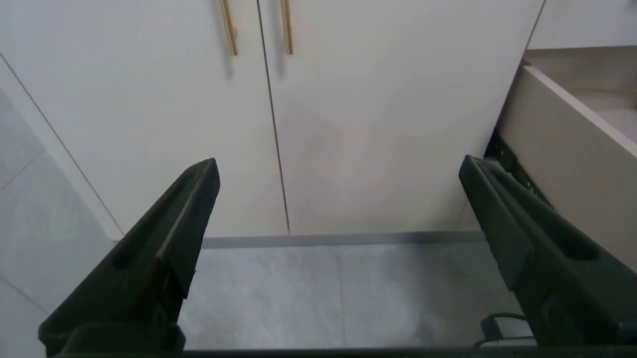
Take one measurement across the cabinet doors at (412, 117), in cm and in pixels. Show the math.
Real span ≈ 38.3 cm
Edges: (278, 117), (497, 117)
Span in pixels = 497 - 278 = 219 px
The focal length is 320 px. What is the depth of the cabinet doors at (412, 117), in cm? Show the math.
Depth = focal length * real span / span in pixels = 320 * 38.3 / 219 = 56.0 cm
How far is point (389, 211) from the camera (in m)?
0.723
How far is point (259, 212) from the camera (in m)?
0.708
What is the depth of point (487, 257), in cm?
83.4
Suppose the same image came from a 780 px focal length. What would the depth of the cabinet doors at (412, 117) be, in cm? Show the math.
Depth = focal length * real span / span in pixels = 780 * 38.3 / 219 = 136.4 cm
